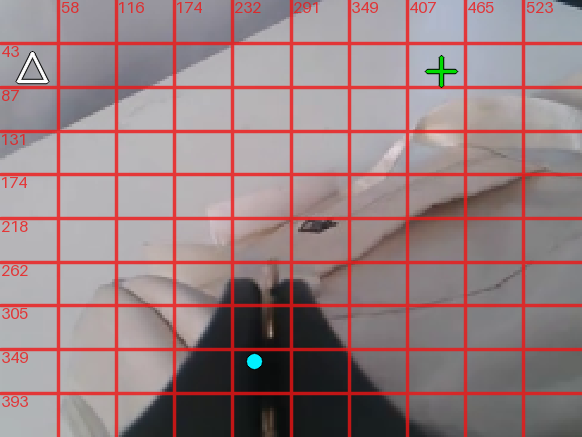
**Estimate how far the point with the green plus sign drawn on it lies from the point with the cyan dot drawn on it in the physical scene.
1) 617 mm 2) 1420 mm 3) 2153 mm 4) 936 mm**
1

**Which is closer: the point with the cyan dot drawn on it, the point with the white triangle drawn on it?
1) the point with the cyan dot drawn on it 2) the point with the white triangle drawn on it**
1

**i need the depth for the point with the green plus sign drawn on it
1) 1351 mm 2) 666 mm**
2

